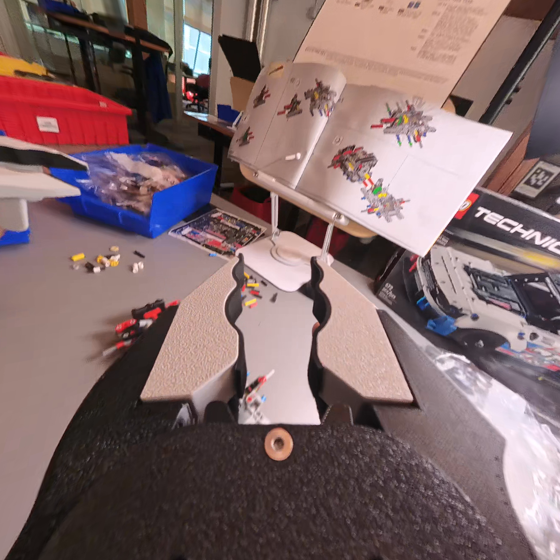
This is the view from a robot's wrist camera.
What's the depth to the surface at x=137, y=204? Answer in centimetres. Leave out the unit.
50.1
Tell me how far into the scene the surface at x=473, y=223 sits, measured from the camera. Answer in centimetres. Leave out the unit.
37.6
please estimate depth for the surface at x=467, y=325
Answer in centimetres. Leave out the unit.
40.8
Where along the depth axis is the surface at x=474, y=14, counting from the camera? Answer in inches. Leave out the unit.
13.9
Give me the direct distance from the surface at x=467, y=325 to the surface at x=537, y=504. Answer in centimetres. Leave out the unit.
23.1
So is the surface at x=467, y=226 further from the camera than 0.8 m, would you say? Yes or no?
no
